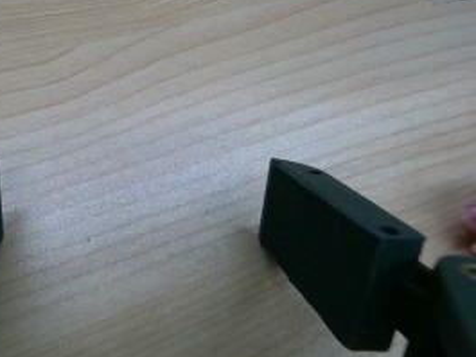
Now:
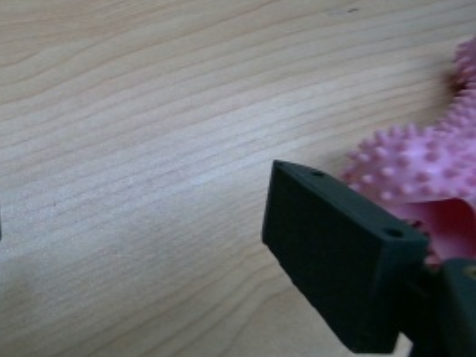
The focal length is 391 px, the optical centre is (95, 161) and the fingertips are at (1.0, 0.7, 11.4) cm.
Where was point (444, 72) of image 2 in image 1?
out of view
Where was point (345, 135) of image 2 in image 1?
[463, 160]
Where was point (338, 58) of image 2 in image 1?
[448, 59]
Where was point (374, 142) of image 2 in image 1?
out of view
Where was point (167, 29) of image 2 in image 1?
[229, 22]
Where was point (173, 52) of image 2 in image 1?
[236, 51]
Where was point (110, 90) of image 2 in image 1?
[159, 96]
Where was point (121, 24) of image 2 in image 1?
[173, 16]
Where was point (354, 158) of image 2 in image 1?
out of view
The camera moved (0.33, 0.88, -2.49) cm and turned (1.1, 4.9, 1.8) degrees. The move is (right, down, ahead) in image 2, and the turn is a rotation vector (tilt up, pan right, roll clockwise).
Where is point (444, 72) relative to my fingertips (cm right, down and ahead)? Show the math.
In image 1: out of view, so can't triangulate
Estimated depth ≈ 17.2 cm
Right of the camera ≈ 15.5 cm
Down from the camera ≈ -4.0 cm
From the fingertips = (right, down, depth) - fingertips = (15.5, -4.0, 17.2) - (1.0, 0.7, 11.4) = (14.5, -4.7, 5.8) cm
Between the fingers? no
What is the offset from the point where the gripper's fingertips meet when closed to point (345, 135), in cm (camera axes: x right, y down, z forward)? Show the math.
In image 1: (463, 160)
Lens distortion: small
Without the rotation = (463, 160) rotated by (-1.1, -4.9, -1.8) degrees = (404, 157)
Disparity in x = 404 - 345 = 59 px
Pixels from centre = 404 - 95 = 309 px
Depth = (focal length * move right - pixels from centre * move ahead) / disparity = (391 * 0.33 - 309 * (-2.49)) / 59 = (129.03 - (-769.41)) / 59 = 898.44 / 59 = 15.2 cm
Right of the camera = (x - centre x) * depth / focal length = (345 - 95) * 15.2 / 391 = 9.7 cm
Down from the camera = (y - centre y) * depth / focal length = (135 - 161) * 15.2 / 391 = -1.0 cm
From the fingertips = (right, down, depth) - fingertips = (9.7, -1.0, 15.2) - (1.0, 0.7, 11.4) = (8.7, -1.7, 3.8) cm
Between the fingers? no
